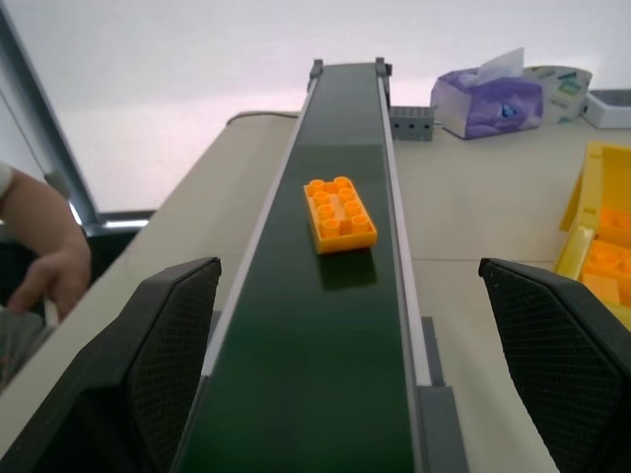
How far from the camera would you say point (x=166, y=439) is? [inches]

2.6 in.

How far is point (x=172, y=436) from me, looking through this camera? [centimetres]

6.9 cm.

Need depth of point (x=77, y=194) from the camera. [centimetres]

101.2 cm.

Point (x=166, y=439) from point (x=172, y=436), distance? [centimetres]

0.2 cm.

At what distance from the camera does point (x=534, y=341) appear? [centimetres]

7.9 cm.

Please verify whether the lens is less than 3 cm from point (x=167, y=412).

No.

